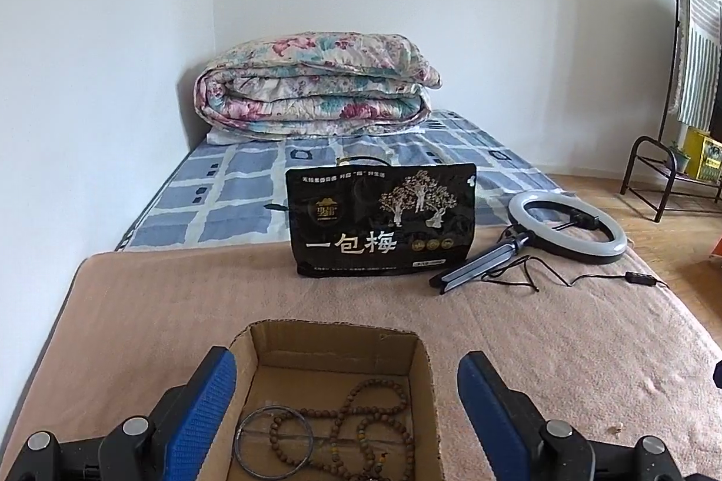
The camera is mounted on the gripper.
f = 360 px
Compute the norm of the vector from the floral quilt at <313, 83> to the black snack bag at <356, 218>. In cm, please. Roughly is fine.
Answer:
about 71 centimetres
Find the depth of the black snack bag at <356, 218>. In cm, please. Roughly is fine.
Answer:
about 44 centimetres
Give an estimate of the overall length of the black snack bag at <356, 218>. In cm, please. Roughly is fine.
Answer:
about 23 centimetres
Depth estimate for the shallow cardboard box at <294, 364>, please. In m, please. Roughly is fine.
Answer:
about 0.35 metres
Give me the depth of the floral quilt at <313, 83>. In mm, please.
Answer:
about 965 millimetres
